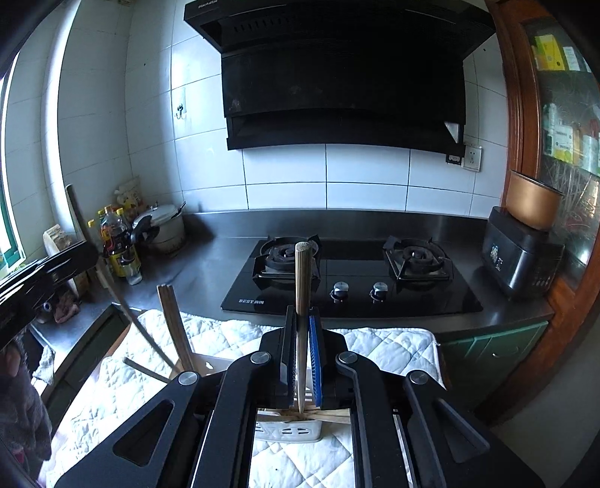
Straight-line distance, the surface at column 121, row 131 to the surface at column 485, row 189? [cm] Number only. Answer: 175.3
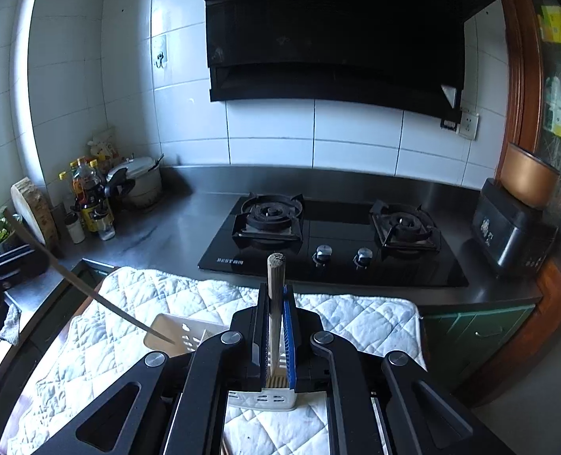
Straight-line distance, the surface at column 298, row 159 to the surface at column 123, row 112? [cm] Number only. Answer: 84.4
